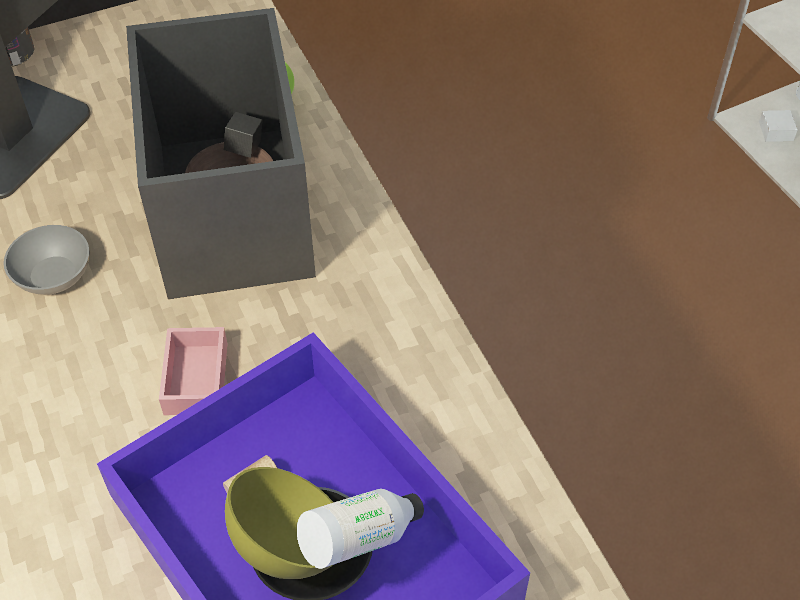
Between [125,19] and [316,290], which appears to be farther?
[125,19]

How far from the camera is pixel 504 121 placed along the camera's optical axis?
110.59 inches

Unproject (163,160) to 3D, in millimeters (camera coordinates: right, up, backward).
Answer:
(-348, 205, -1700)

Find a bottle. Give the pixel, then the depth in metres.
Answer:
[355, 526], 1.201 metres

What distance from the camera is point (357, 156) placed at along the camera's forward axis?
1.708 m

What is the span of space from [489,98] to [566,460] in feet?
3.367

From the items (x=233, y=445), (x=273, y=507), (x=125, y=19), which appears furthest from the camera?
(x=125, y=19)

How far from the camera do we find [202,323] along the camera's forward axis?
1.522 m

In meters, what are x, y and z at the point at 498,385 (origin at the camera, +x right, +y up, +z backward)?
(0.125, -0.108, -1.461)

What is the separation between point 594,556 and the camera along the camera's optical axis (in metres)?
1.319

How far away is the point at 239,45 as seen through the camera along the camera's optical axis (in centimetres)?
159.9

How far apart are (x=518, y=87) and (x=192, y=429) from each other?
1749mm

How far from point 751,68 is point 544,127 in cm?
58.0

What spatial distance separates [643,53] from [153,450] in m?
2.023

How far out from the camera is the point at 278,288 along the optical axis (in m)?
1.557

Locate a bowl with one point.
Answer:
(271,520)

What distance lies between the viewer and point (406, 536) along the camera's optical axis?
4.368ft

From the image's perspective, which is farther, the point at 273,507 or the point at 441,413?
the point at 441,413

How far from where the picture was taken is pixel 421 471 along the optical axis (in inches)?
51.69
